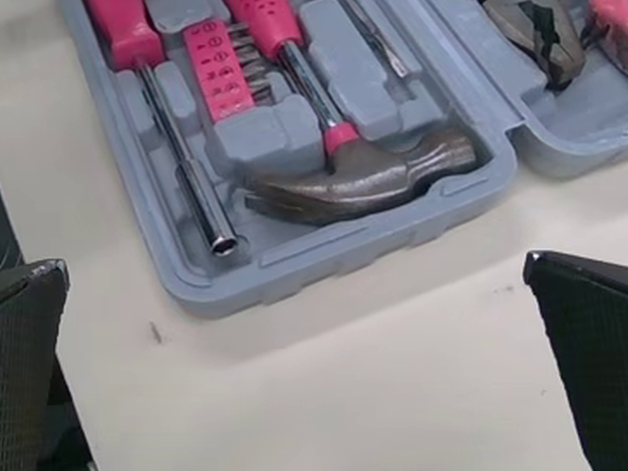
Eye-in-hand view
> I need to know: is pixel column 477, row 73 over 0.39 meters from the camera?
No
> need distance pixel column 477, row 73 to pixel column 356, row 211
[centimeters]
7.1
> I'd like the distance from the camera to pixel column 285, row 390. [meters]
0.204
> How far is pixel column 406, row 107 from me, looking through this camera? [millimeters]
238
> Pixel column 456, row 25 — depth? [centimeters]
25.3
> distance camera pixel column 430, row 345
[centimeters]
21.2
